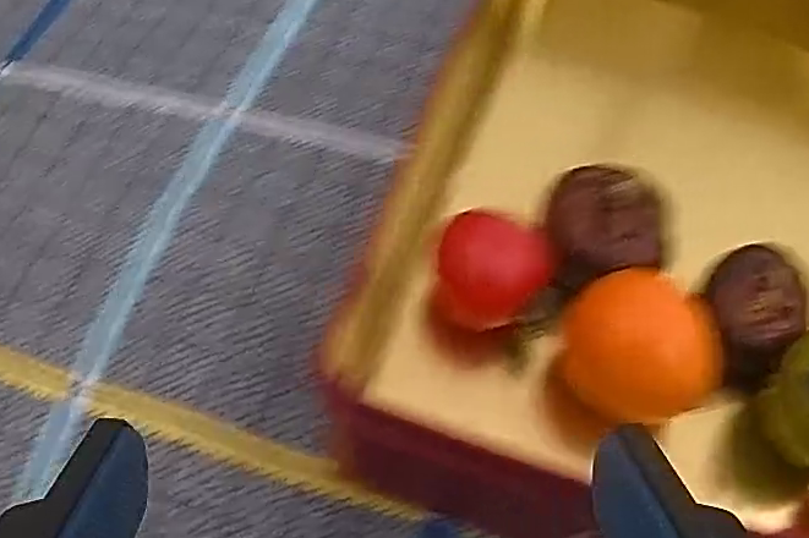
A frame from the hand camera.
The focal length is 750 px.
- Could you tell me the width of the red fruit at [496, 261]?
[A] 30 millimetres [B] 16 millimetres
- A
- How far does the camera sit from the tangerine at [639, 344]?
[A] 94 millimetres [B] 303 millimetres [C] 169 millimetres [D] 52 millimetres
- C
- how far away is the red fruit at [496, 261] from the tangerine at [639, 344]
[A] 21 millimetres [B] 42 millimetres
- B
